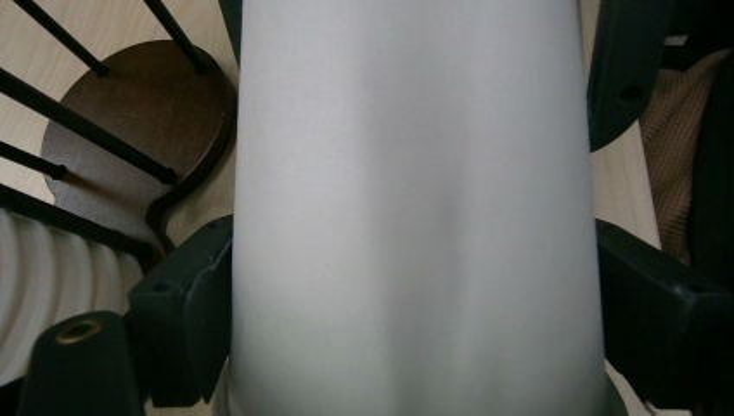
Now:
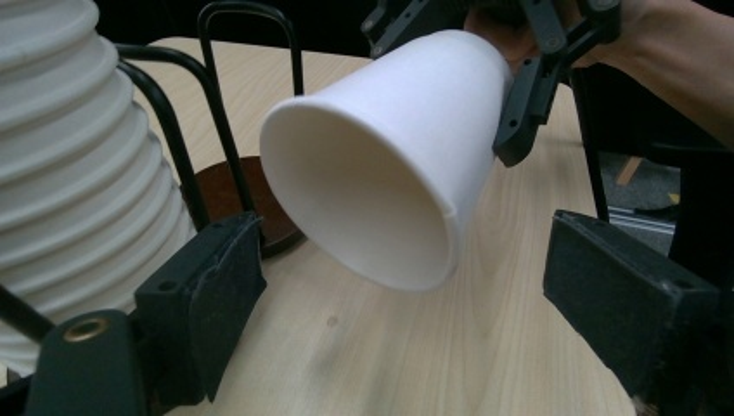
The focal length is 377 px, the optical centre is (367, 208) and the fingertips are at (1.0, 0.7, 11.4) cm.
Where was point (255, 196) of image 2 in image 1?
[145, 112]
